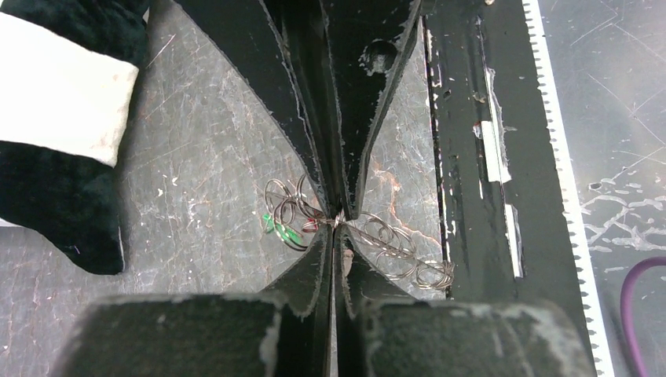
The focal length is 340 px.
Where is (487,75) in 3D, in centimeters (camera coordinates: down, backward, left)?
(-12.9, -38.2, -16.9)

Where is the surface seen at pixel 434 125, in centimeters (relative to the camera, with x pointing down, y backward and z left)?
(-7.3, -38.4, -10.9)

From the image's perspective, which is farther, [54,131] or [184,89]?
[184,89]

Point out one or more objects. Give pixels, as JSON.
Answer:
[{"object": "keyring", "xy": [400, 251]}]

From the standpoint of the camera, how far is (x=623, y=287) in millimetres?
293

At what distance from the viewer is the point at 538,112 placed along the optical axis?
358mm

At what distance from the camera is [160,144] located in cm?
46.5

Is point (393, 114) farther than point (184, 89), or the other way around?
point (184, 89)

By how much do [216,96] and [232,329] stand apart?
48.3cm

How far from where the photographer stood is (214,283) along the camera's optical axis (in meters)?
0.39

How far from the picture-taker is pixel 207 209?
1.377 feet

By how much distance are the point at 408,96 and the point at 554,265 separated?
23.3 cm

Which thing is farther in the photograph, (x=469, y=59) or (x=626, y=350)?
(x=469, y=59)

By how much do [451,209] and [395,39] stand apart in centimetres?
30.4

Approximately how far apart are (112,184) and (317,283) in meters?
0.44

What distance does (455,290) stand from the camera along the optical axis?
0.33m

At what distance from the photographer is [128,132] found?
48.5 centimetres

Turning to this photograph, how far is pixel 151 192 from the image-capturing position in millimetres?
447
